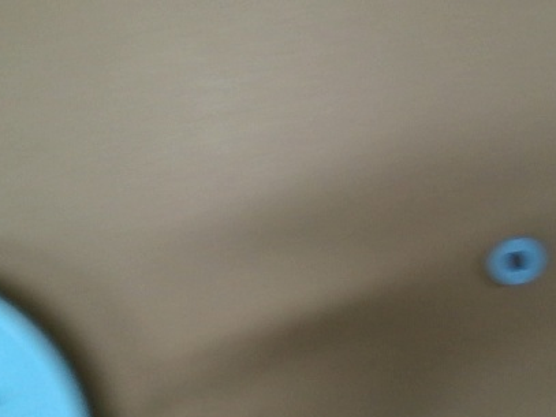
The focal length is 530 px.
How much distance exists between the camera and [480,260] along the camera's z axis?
27.5 cm

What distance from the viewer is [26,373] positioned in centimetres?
28.5

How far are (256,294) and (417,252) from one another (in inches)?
3.50

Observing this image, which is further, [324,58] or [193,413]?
[193,413]

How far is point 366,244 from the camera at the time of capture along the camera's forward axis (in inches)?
10.92

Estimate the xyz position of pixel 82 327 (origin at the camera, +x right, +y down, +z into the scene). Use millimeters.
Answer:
(-106, 65, 289)

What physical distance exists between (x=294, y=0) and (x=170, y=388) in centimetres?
21.4

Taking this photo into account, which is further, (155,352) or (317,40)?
(155,352)

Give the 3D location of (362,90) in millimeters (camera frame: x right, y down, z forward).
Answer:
(43, -59, 269)

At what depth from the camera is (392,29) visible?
265 mm

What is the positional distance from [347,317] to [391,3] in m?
0.162

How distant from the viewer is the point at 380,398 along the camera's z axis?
0.287m

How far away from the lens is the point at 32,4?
272 mm

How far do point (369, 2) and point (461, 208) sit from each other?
0.372ft

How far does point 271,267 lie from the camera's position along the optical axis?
281mm

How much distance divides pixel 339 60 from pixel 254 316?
0.140 meters

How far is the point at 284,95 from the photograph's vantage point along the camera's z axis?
0.271m

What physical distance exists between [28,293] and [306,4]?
0.209 metres

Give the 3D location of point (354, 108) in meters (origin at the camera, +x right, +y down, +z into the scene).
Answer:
(0.039, -0.050, 0.270)

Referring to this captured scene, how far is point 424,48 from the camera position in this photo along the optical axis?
26.5 centimetres

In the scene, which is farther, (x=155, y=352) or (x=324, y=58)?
(x=155, y=352)
